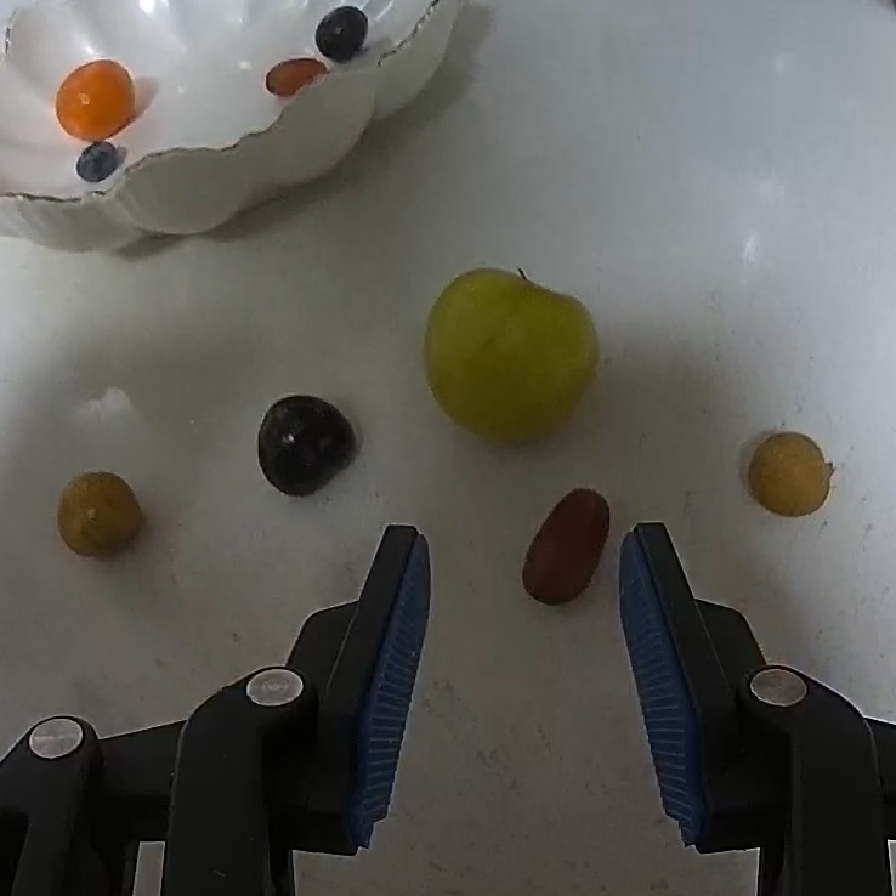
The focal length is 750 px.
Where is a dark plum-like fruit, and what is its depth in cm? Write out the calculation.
Location: (305, 443)
Edge pixels: (268, 409), (334, 476)
Size in the image = √((334 - 268)² + (476 - 409)²) = 94 px
Real size ≈ 2.7 cm
Depth = focal length · real size / size in the image = 750 · 2.7 / 94 = 21.5 cm
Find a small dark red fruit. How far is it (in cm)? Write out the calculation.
Location: (566, 546)
Edge pixels: (541, 602), (596, 491)
Size in the image = √((596 - 541)² + (602 - 491)²) = 124 px
Real size ≈ 3.2 cm
Depth = focal length · real size / size in the image = 750 · 3.2 / 124 = 19.4 cm
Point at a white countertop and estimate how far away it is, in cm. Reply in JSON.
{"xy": [879, 362], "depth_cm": 22.7}
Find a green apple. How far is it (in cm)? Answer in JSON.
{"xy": [509, 352], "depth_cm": 19.2}
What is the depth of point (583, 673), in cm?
17.8
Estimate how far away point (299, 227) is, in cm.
29.2
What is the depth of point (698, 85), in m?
0.329
